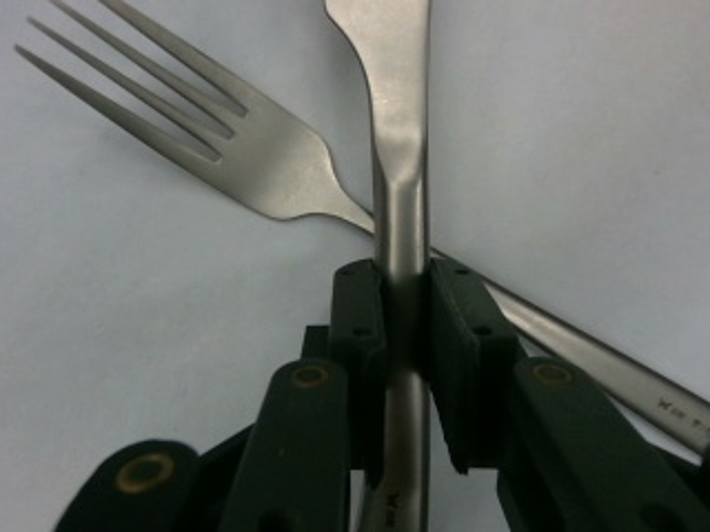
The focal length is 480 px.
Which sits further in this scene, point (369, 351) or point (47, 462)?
point (47, 462)

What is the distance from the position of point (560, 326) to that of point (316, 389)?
0.08 metres

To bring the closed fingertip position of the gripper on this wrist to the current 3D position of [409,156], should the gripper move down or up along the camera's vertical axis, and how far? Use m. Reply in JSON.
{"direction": "up", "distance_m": 0.027}

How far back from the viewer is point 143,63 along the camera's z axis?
99mm

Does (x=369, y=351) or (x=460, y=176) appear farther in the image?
(x=460, y=176)

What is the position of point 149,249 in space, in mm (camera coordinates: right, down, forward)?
(-47, -4, 112)

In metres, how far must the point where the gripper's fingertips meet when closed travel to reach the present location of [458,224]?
0.02

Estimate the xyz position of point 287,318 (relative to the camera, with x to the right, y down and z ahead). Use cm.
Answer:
(-1.6, 1.2, 11.4)

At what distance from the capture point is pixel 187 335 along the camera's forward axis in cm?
11.4

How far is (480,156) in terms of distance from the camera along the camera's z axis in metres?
0.11

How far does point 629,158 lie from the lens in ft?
0.38

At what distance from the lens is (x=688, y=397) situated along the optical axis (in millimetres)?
120

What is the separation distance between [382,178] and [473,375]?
39 mm

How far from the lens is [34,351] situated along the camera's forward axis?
112 millimetres

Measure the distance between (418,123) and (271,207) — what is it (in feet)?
0.13

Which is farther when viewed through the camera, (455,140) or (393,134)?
(455,140)

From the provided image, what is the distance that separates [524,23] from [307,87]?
0.05 metres

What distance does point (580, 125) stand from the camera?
0.11 meters

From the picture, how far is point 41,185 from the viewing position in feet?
0.36

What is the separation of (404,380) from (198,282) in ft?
0.18

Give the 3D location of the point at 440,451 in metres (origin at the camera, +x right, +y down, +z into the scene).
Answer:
(0.020, 0.042, 0.110)

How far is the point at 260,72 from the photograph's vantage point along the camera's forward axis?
110mm

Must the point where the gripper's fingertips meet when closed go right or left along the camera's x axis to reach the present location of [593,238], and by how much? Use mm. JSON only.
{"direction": "right", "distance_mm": 47}

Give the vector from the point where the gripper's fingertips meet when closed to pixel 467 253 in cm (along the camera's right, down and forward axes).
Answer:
(1.6, -1.0, 0.2)

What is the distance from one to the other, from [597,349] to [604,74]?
66mm
